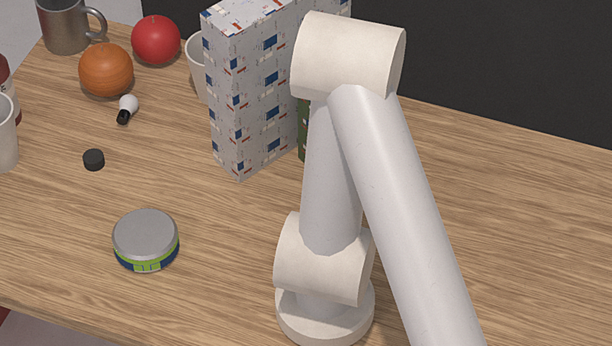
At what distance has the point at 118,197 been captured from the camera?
1.57m

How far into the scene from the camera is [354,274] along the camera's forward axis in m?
1.32

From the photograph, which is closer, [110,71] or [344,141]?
[344,141]

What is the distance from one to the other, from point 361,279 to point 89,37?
655mm

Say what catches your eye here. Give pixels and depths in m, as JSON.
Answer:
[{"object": "mug", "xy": [68, 25], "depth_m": 1.705}, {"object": "box", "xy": [254, 78], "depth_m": 1.462}]

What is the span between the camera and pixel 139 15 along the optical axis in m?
3.00

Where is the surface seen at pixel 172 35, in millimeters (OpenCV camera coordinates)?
(-196, -201, 1697)

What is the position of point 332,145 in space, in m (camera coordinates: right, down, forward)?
(0.028, -0.029, 1.244)

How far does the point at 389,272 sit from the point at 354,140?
5.48 inches

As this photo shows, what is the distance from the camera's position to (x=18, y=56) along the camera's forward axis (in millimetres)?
2903

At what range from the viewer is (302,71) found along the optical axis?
1.20 m

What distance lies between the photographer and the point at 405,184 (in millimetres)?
1164

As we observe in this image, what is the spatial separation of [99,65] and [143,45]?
0.270 ft

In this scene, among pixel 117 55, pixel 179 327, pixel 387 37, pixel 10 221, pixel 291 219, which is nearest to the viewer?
pixel 387 37

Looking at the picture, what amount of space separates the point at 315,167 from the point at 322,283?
0.480 ft

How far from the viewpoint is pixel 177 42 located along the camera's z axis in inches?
67.31

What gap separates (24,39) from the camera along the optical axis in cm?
294.4

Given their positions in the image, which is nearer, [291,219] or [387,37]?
[387,37]
